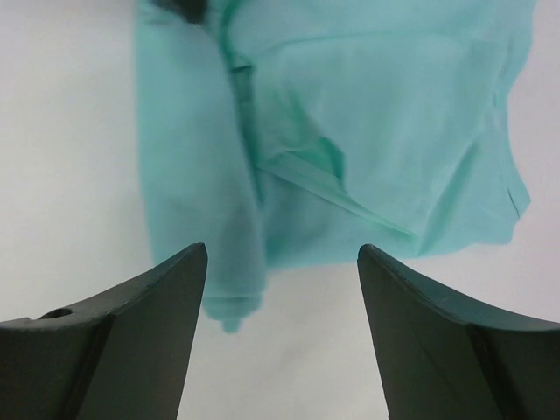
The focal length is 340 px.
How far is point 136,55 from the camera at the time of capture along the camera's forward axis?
0.615 ft

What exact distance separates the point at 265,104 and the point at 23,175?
134 mm

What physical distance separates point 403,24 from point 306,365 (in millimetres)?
235

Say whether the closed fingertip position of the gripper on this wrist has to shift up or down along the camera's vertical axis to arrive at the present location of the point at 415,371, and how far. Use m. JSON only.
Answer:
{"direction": "down", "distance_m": 0.024}

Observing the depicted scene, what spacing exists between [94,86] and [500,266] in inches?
12.45

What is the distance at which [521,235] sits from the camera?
0.280 metres

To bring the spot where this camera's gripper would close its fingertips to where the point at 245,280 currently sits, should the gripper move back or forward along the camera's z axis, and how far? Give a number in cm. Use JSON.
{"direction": "forward", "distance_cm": 2.6}

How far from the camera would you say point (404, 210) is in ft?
0.752

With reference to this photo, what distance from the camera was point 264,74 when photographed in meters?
0.171

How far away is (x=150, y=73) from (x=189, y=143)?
0.119 feet

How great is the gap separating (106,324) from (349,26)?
19.8 cm

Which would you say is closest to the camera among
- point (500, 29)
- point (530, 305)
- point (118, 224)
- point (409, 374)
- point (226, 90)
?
point (409, 374)

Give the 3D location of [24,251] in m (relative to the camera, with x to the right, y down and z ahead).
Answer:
(-0.141, 0.021, 0.184)

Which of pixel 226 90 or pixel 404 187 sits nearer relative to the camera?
pixel 226 90

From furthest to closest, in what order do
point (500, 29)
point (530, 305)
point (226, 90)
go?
point (530, 305)
point (500, 29)
point (226, 90)

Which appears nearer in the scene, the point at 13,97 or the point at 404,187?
the point at 13,97

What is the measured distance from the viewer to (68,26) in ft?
0.581

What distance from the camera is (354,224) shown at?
22.8 cm

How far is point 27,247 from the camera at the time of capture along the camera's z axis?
0.604ft

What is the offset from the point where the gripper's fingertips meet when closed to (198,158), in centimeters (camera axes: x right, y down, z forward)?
(-3.9, -4.2, 1.2)

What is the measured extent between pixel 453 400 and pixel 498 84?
0.250 metres

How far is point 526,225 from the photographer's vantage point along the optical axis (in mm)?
281

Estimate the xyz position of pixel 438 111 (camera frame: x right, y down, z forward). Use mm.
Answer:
(102, -67, 225)

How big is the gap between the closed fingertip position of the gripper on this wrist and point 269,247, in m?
0.066

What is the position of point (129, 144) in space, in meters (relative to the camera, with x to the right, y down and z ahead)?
(-0.087, -0.038, 0.193)

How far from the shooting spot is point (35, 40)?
0.572ft

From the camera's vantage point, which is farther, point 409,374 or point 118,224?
point 118,224
